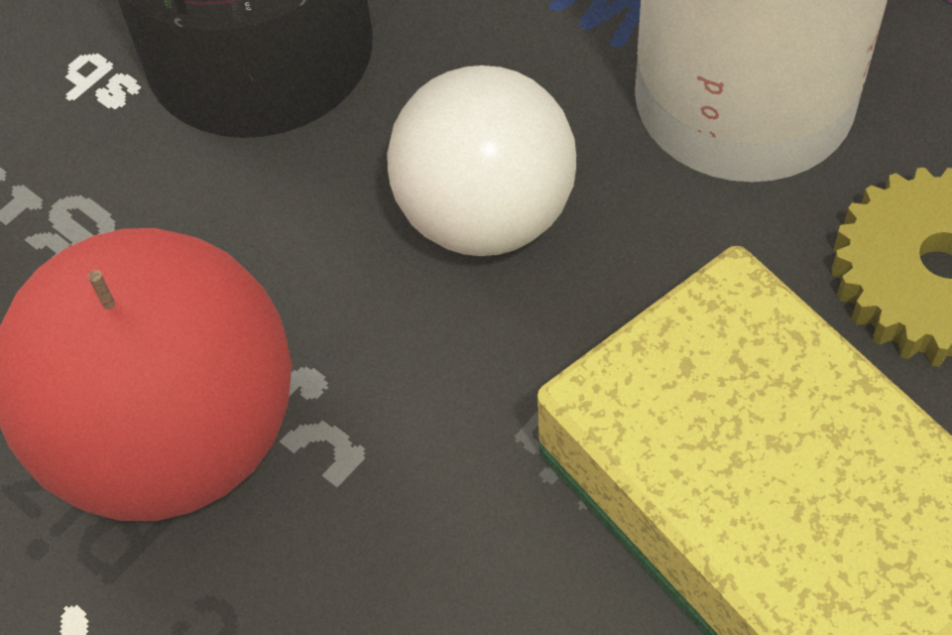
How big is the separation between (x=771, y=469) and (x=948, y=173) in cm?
10.1

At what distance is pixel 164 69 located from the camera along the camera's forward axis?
358mm

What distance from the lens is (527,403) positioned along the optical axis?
0.329 meters

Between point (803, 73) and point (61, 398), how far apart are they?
170 millimetres

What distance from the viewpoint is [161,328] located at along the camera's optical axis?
280 millimetres

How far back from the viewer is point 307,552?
0.314 meters

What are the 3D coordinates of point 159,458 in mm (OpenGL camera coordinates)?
(-60, -27, -282)

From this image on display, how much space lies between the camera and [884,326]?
0.326 m

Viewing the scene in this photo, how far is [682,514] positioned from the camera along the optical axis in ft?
0.929

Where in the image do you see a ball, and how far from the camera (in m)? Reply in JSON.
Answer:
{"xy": [481, 160], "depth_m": 0.316}

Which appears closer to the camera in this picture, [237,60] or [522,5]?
[237,60]

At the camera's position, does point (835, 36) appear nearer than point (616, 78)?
Yes

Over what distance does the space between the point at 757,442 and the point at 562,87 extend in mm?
122

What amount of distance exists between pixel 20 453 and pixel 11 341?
0.022 meters

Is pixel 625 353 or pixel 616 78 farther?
pixel 616 78

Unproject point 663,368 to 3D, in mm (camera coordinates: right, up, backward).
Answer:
(38, -10, -300)

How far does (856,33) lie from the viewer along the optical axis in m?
0.320

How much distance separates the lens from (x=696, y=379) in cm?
29.8
